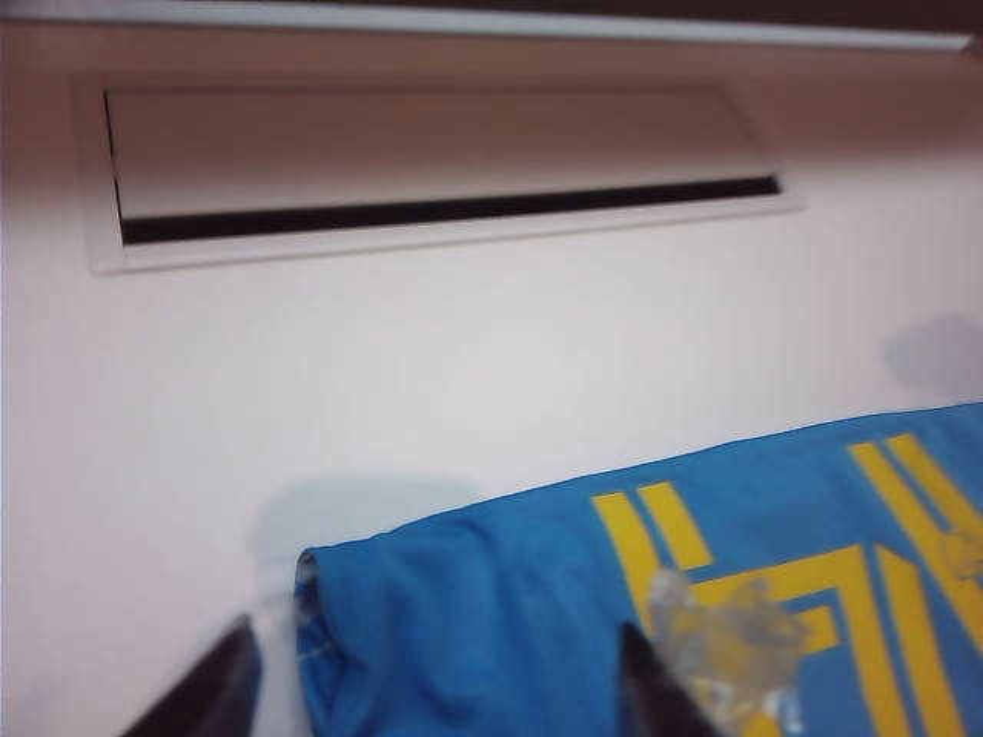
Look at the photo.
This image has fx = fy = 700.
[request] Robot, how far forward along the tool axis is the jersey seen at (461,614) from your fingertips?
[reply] The jersey seen at (461,614): 4.3 in.
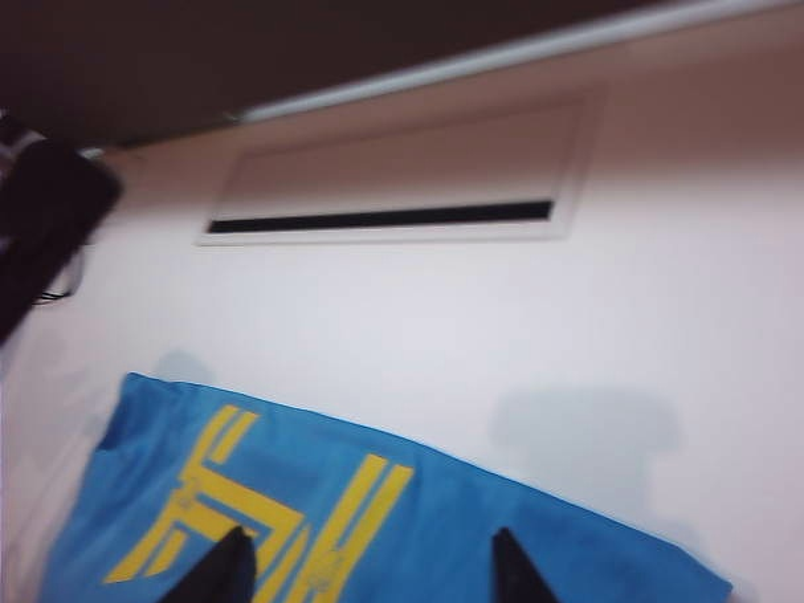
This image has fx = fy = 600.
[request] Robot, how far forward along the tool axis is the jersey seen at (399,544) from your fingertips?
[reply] The jersey seen at (399,544): 5.4 in.
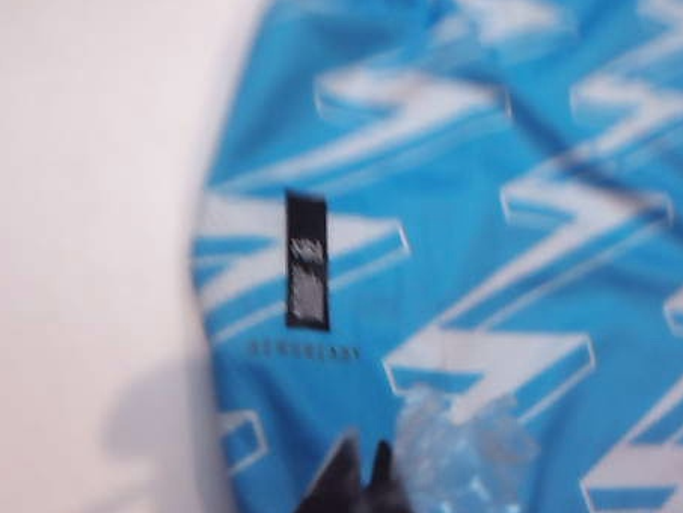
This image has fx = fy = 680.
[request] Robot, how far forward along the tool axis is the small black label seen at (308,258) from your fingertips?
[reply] The small black label seen at (308,258): 5.4 in.
